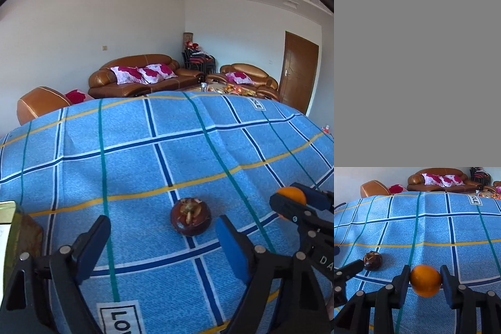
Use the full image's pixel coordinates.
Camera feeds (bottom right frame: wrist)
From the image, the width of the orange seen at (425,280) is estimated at 3.4 centimetres.
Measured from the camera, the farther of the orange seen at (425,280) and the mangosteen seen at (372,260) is the mangosteen.
